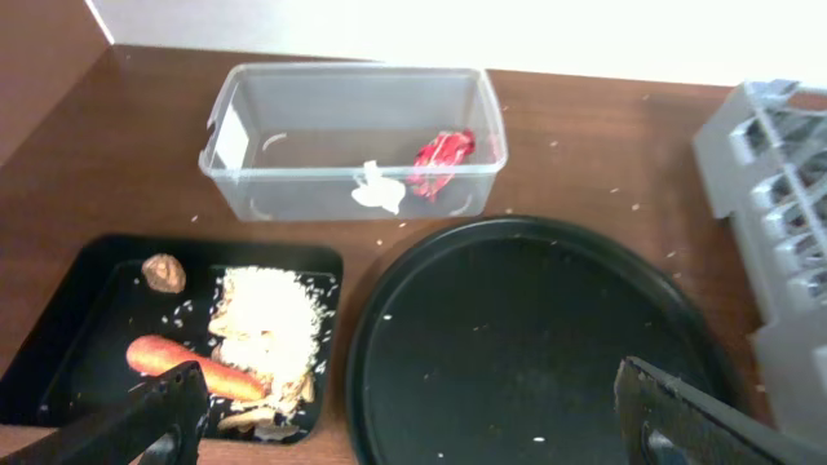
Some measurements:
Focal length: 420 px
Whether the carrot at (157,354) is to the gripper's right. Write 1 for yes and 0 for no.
0
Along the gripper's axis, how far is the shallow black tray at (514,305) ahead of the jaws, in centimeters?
29.0 centimeters
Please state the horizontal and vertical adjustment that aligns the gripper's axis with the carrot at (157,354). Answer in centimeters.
Left 22.6 centimeters, down 18.4 centimeters
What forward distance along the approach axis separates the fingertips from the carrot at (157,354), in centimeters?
21.0 centimeters
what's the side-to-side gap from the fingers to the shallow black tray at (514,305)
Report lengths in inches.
Right 4.1 inches
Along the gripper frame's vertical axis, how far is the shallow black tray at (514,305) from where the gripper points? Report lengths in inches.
Down 7.4 inches
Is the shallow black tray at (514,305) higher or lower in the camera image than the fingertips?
Higher
